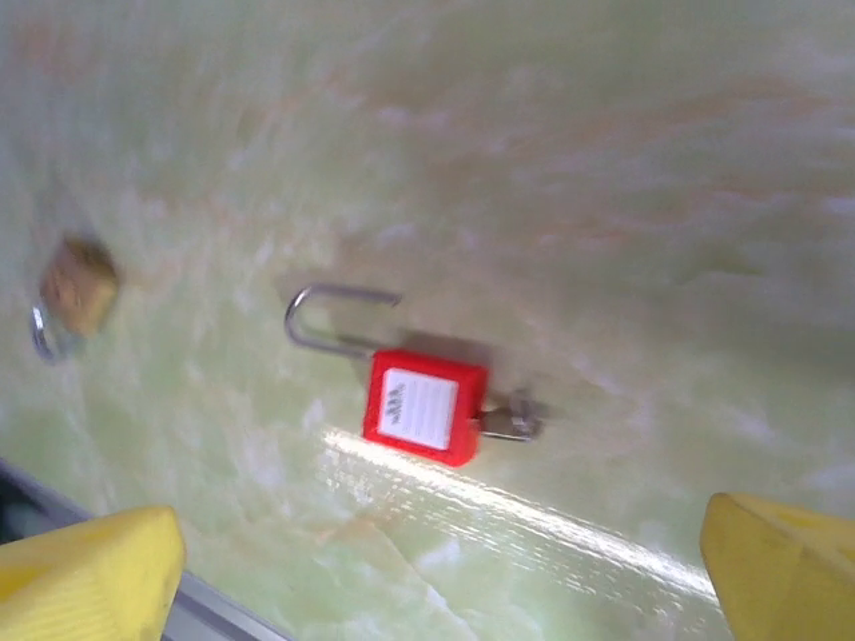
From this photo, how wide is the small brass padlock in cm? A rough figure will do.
~4 centimetres
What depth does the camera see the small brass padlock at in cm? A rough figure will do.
~30 centimetres
